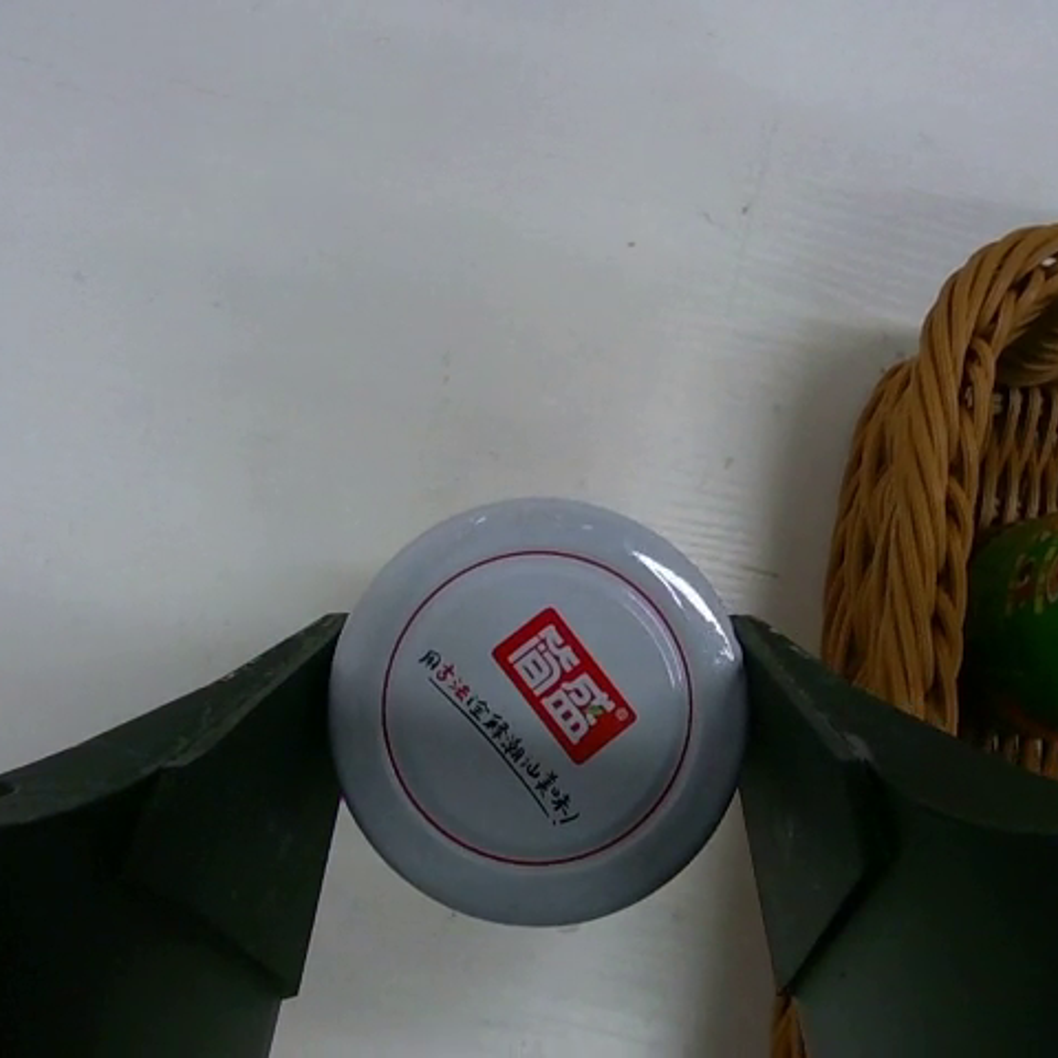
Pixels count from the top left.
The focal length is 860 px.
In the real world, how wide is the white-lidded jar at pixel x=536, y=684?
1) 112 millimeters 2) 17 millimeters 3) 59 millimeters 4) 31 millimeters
3
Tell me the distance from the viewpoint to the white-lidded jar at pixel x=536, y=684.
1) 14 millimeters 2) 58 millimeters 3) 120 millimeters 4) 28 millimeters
3
